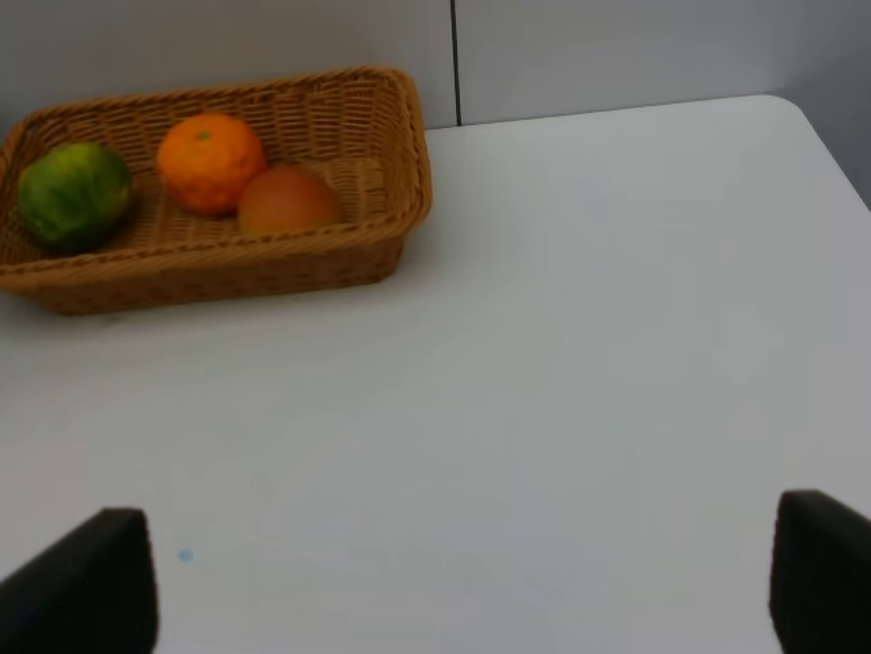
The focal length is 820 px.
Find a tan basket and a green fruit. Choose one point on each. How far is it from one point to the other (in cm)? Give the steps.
Tan basket: at (408, 149), depth ≈ 54.9 cm
Green fruit: at (74, 194), depth ≈ 53.2 cm
Gap across the image ≈ 21.7 cm
Depth gap = 54.9 - 53.2 = 1.7 cm
Distance = √(gap across the image² + depth gap²) = √(21.7² + 1.7²) = 21.8 cm
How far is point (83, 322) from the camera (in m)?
0.548
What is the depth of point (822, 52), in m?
0.636
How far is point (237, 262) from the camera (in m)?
0.486
